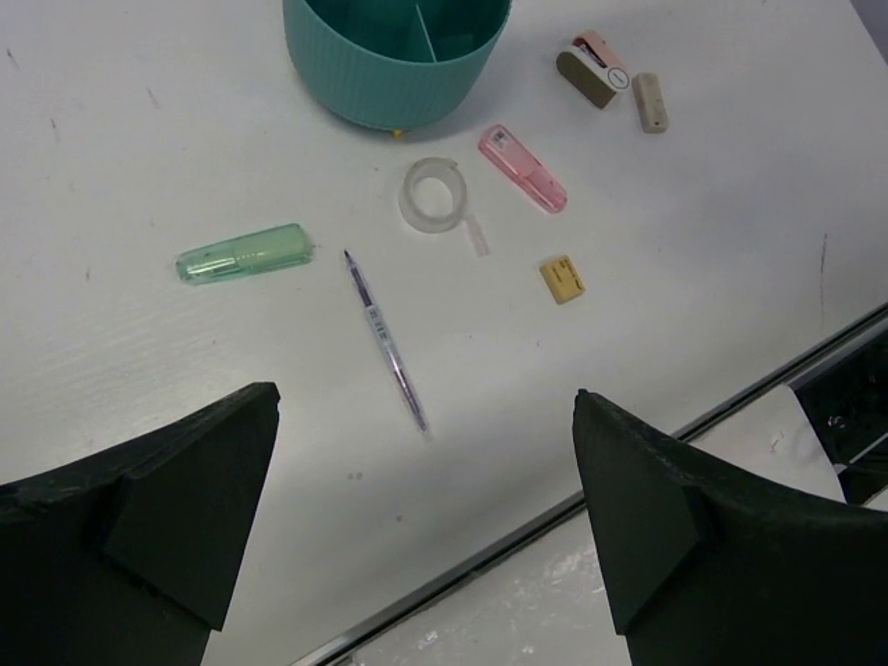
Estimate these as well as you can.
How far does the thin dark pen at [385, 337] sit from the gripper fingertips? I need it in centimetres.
23.4 cm
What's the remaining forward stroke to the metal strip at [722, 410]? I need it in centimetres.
15.7 cm
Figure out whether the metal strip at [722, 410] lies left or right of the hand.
right
